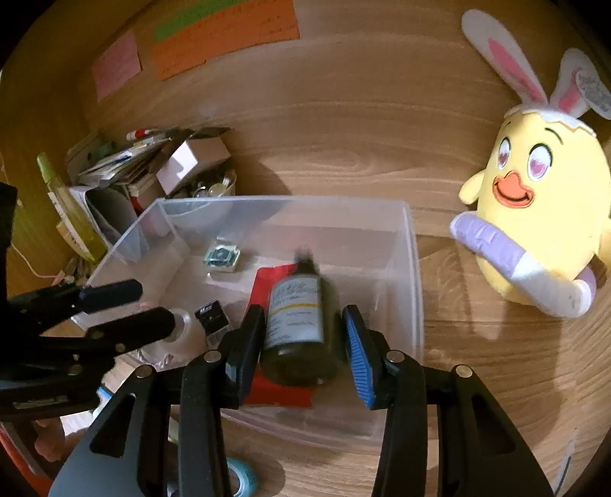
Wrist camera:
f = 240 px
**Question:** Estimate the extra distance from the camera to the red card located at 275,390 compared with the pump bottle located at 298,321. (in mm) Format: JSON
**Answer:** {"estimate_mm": 32}

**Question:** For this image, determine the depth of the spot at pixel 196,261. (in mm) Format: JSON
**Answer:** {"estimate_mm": 260}

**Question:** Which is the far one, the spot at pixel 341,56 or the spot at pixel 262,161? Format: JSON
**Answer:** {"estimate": "spot at pixel 262,161"}

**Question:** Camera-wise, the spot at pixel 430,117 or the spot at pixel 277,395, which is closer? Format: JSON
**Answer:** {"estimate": "spot at pixel 277,395"}

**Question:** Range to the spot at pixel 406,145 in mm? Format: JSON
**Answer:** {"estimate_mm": 223}

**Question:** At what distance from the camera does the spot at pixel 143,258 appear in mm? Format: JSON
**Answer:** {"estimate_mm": 213}

